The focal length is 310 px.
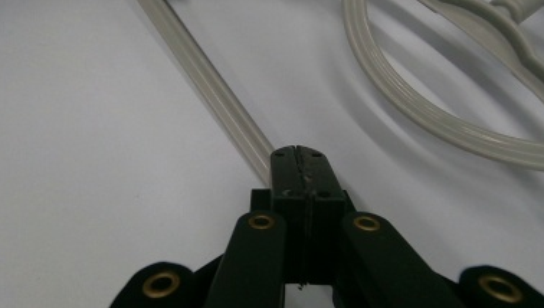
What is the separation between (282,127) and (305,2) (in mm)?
75

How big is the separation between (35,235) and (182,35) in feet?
0.346

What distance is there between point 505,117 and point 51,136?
197 millimetres

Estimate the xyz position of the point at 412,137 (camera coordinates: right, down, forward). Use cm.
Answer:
(5.9, -0.7, 13.2)

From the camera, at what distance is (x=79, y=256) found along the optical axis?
11.2 centimetres

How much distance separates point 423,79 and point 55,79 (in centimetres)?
17.2

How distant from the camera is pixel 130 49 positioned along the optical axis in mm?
150

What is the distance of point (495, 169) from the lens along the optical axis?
12.7 centimetres

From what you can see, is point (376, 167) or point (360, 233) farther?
point (376, 167)

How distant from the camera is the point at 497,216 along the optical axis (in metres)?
0.120

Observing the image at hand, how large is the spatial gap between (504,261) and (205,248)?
9.4cm

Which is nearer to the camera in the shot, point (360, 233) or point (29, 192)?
point (360, 233)

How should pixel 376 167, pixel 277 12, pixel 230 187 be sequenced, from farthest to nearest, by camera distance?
pixel 277 12 → pixel 376 167 → pixel 230 187

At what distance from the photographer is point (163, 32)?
0.151 metres

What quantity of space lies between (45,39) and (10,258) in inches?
4.18

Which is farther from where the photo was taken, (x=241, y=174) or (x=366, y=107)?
(x=366, y=107)

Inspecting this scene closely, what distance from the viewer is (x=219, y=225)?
0.103 meters

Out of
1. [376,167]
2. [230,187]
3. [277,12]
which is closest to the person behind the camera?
[230,187]

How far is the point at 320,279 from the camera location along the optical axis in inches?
3.00

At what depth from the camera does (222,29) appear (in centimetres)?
15.4

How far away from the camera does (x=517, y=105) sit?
0.139 m

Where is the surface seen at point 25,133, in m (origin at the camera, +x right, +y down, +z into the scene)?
(-0.108, -0.009, 0.133)

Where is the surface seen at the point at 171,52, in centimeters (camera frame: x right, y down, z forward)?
(-4.8, -4.9, 14.9)
